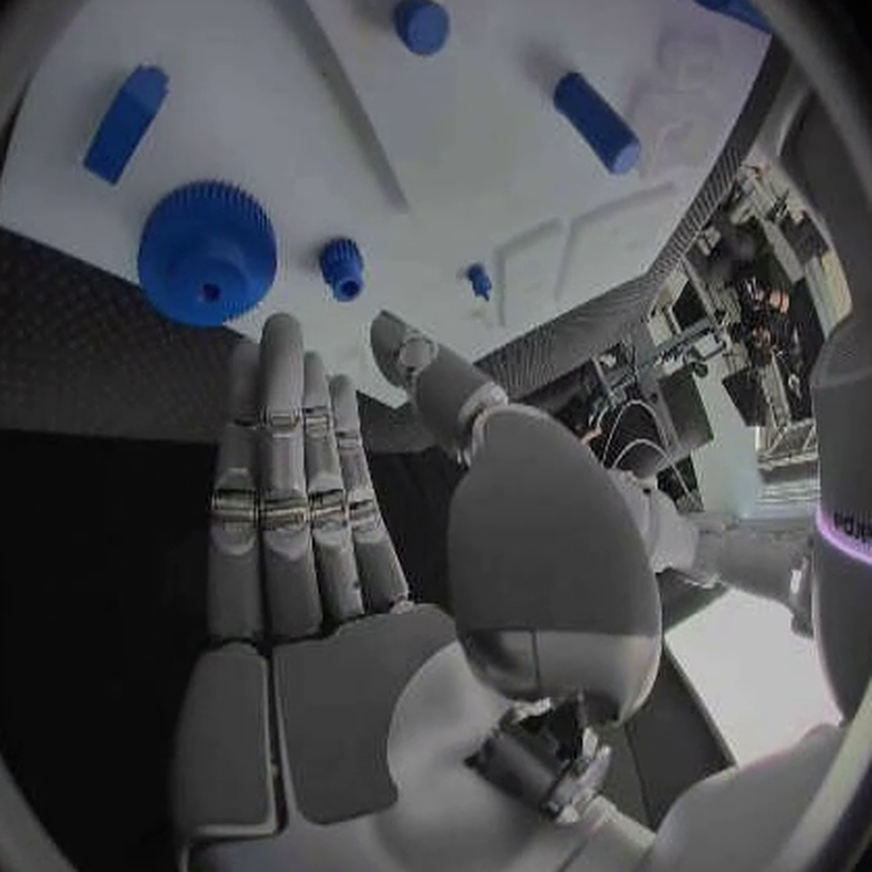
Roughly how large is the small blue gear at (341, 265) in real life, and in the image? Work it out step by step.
Real size ~ 2.6 cm
Edges: (341, 238), (341, 300)
Size in pixels = 300 - 238 = 62 px
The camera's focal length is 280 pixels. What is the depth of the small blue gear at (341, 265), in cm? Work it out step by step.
Depth = focal length * real size / size in pixels = 280 * 2.6 / 62 = 11.7 cm
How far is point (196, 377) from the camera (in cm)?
16.3
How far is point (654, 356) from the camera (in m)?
0.896
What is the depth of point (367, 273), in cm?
15.6
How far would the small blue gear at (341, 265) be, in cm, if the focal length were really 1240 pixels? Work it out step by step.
Depth = focal length * real size / size in pixels = 1240 * 2.6 / 62 = 52.0 cm
